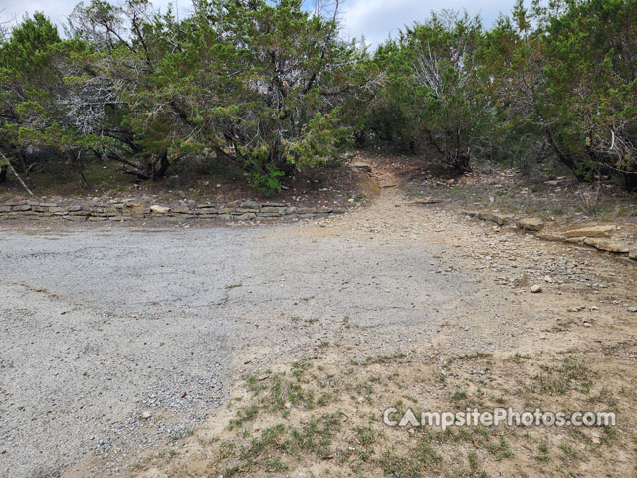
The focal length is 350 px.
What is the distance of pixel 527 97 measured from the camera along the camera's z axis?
742 cm

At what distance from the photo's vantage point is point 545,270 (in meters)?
4.50

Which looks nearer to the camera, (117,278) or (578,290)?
(578,290)

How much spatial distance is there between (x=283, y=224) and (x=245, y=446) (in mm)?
6135

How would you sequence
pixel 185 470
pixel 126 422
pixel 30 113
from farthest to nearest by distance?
pixel 30 113
pixel 126 422
pixel 185 470

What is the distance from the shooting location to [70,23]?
10.0 m

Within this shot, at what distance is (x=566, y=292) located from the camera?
396cm

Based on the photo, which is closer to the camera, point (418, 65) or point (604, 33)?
point (604, 33)

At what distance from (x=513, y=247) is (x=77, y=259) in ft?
22.7

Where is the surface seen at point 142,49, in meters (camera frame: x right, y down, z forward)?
(-4.33, -4.68, 8.64)

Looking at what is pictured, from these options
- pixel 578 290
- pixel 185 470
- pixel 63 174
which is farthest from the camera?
pixel 63 174

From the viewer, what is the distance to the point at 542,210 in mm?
6559

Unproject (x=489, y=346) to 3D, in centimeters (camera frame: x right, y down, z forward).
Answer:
(150, 94, 308)

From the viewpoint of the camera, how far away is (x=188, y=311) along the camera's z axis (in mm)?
3932

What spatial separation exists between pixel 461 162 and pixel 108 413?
32.9 feet

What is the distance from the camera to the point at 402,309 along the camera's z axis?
12.5ft

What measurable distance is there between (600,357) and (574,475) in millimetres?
1332

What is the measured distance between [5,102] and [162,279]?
8.14 metres

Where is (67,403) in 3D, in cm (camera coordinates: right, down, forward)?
(-181, 119, 253)

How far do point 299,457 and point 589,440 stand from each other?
5.73 ft

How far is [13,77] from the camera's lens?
874 centimetres

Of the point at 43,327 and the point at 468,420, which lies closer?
the point at 468,420

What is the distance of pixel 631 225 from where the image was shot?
5.14 meters
